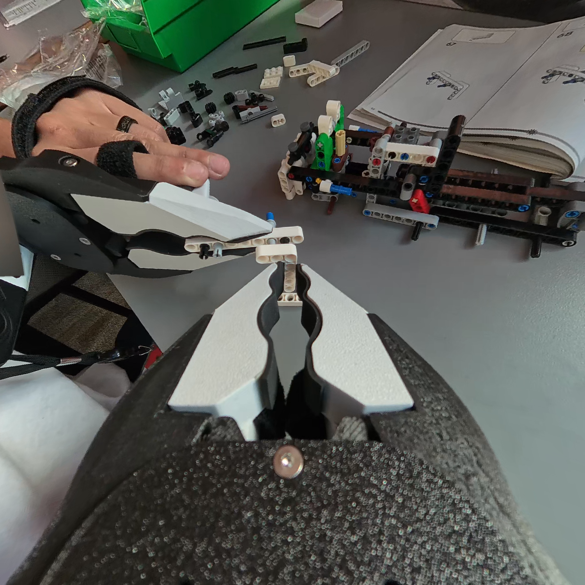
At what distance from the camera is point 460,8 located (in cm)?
29.7

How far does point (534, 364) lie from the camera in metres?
0.140

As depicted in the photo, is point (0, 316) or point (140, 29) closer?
point (0, 316)

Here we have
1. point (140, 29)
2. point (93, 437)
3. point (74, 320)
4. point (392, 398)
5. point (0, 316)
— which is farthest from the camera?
point (74, 320)

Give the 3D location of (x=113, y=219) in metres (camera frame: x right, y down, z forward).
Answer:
(-0.099, -0.040, 0.135)

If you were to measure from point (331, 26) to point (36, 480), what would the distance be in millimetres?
579

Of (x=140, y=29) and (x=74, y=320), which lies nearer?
(x=140, y=29)

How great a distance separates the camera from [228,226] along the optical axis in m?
0.137

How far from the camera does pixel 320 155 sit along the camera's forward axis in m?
0.182

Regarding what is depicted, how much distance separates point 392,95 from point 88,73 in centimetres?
42.0

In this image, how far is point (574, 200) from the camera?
15.1 centimetres

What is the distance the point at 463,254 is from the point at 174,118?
36.3 cm

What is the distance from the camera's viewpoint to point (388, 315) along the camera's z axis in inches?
6.55

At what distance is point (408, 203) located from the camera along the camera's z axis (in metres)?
0.194

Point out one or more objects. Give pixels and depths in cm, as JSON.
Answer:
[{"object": "grey table", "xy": [443, 316], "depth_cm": 16.0}, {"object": "partly built dark lego chassis", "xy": [427, 180], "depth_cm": 16.2}, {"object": "blue pin", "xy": [269, 217], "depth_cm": 15.8}, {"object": "open instruction booklet", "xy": [474, 88], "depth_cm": 22.7}, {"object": "white angled lego beam", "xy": [276, 254], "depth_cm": 13.7}, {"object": "long white holed beam", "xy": [243, 242], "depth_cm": 14.7}]

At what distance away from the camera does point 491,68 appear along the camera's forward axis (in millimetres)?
235

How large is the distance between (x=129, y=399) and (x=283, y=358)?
0.362 ft

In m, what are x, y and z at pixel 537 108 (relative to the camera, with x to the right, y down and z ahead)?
(0.184, -0.138, 0.184)
